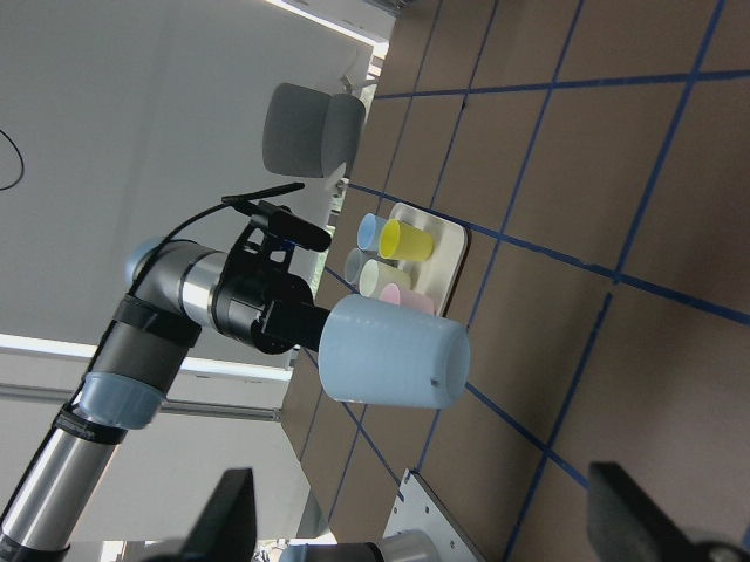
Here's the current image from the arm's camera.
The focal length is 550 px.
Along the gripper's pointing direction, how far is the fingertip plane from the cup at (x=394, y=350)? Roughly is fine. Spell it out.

One hundred ninety-seven millimetres.

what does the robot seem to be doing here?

moving or sorting cups

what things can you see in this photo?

a robot arm holding a light blue cup, a tray with several colored cups, a brown table with dark grid lines, a grey chair and part of another arm.

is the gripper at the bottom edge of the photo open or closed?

open

